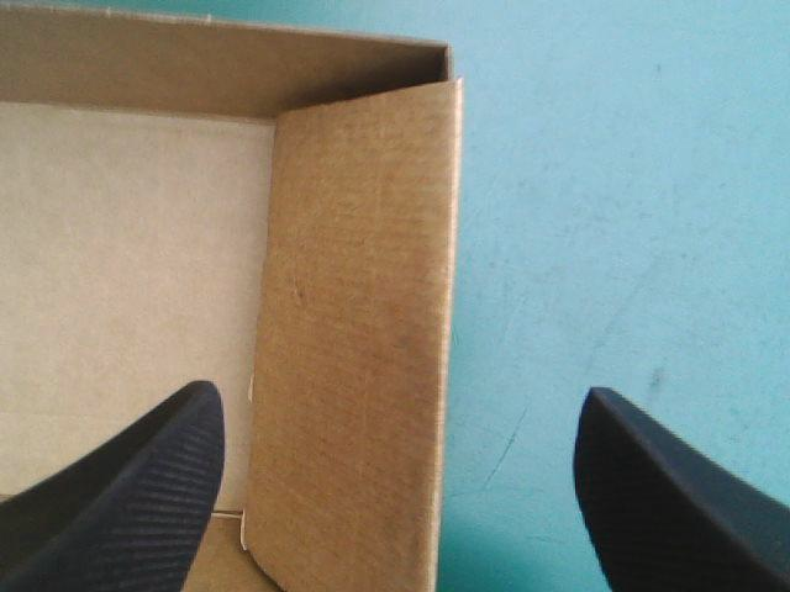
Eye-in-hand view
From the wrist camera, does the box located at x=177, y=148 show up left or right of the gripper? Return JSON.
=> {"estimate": "left"}
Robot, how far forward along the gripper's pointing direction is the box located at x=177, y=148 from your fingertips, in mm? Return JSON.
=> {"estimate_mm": 174}
